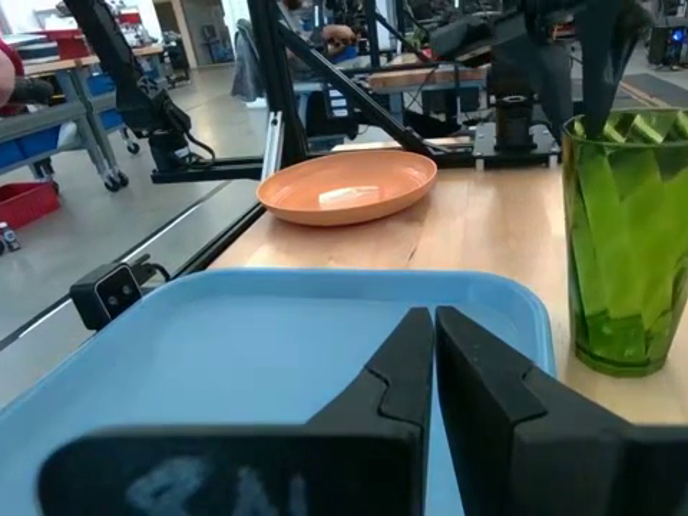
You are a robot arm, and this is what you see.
Q: What is the remaining forward travel for the fingers to reach the tray at column 242, row 344? (Unit: centimetres) Digits only.
A: 23.8
Q: Where does the tray at column 242, row 344 lie vertically with respect to the gripper's line of approach, according to the wrist camera? (Unit: centimetres) Digits only. Use signs: + is down.
A: 14.5
Q: State the distance between the gripper fingertips and the cup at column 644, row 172. (Unit: centimetres) Digits only.
A: 19.4
Q: Would you say the tray at column 242, row 344 is left or right of the gripper?
A: left
